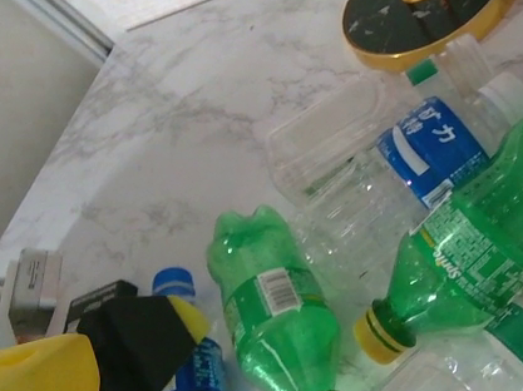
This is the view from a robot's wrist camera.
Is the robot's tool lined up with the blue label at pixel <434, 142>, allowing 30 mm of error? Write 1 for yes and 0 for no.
0
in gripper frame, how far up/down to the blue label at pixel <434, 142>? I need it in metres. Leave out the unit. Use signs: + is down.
0.025
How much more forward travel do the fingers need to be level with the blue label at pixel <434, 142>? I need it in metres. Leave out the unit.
0.183
